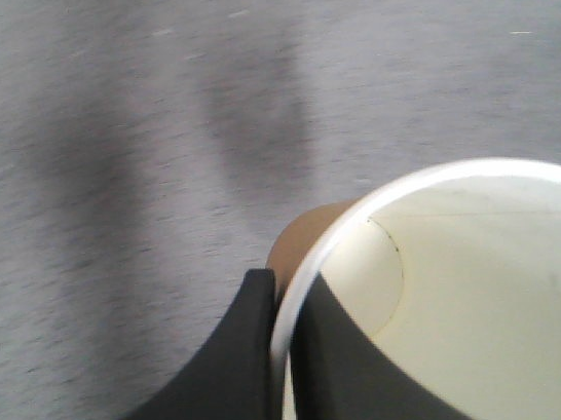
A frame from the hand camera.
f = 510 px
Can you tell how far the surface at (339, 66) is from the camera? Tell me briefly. The distance from the camera to the surface at (339, 66) is 33.7 cm.
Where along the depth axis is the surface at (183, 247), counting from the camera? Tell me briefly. The distance from the camera to the surface at (183, 247) is 30.3 cm.
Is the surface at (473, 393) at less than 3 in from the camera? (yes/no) no
